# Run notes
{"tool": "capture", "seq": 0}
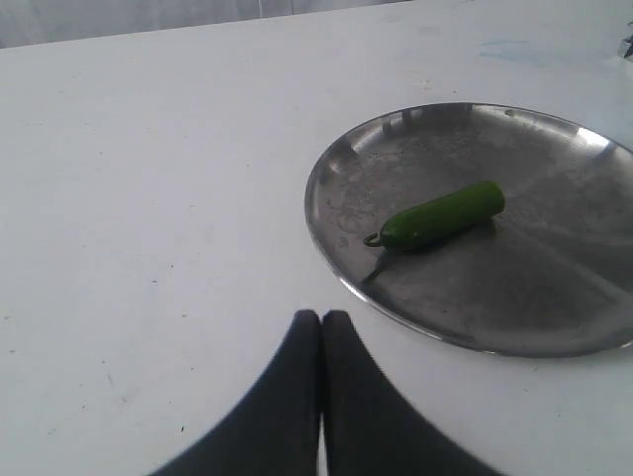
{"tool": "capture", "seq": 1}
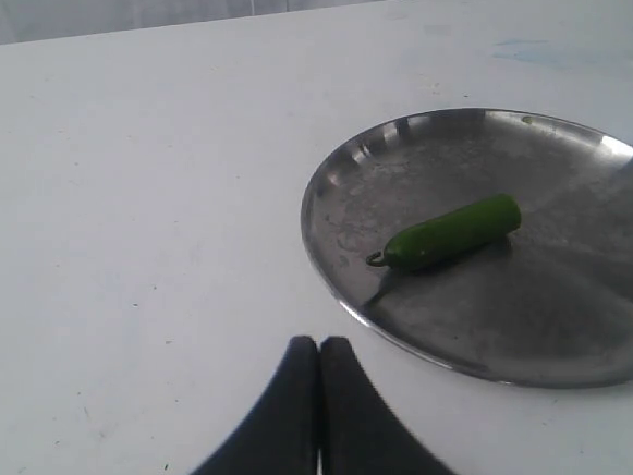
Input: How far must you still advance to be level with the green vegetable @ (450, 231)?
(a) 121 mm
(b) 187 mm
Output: (b)
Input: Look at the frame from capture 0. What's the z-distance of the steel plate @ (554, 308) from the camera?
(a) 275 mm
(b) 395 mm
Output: (a)
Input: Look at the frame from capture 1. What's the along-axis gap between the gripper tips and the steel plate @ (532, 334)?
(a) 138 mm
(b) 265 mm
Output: (a)
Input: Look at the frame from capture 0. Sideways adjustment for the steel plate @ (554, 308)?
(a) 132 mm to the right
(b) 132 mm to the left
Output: (a)
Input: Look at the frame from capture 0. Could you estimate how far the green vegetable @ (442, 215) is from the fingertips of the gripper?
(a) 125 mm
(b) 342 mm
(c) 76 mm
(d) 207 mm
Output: (d)
